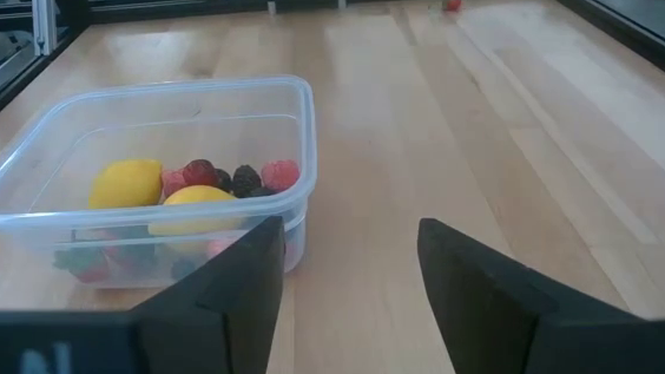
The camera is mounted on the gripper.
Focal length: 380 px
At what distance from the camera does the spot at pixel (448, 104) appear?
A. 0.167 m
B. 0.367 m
B
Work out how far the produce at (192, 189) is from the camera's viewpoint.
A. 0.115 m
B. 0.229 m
B
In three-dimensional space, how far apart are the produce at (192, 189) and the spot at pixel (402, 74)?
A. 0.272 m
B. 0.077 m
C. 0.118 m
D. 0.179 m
A
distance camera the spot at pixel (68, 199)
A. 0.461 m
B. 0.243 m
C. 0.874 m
B
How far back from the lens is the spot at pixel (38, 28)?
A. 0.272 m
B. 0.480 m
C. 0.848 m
B
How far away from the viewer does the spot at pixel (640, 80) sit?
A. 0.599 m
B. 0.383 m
B
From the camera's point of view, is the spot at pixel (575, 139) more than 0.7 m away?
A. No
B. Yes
A
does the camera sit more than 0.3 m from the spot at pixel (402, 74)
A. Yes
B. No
A
